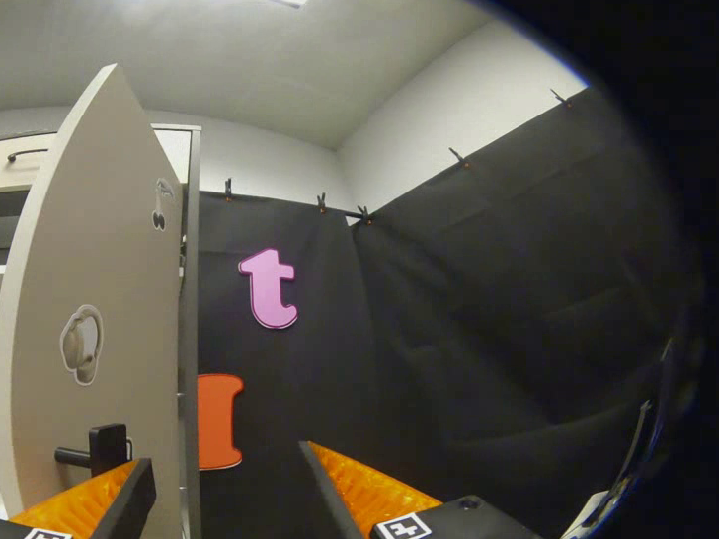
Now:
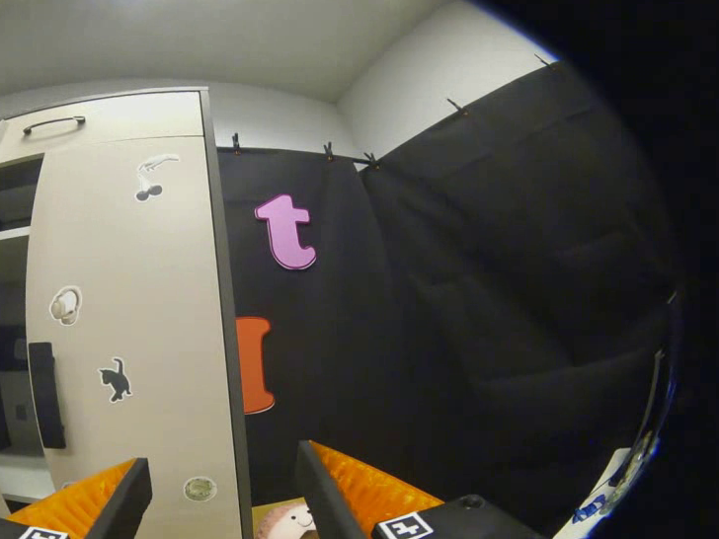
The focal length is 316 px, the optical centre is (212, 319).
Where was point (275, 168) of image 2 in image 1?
[264, 219]
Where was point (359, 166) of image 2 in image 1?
[350, 220]
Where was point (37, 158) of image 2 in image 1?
[19, 189]
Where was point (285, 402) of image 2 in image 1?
[251, 460]
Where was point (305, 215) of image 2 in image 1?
[290, 271]
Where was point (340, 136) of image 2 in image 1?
[335, 188]
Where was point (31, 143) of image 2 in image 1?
[14, 172]
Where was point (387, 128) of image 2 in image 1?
[384, 180]
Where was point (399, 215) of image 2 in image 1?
[387, 274]
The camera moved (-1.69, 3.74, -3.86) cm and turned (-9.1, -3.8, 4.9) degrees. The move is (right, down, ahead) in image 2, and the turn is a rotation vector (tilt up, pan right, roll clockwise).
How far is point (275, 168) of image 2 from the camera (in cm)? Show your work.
Same point in image 1: (264, 219)
Lens distortion: too large to triangulate
Estimated depth ~ 107.2 cm
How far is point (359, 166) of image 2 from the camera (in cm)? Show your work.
Same point in image 1: (350, 220)
Lens distortion: too large to triangulate
Estimated depth ~ 116.9 cm
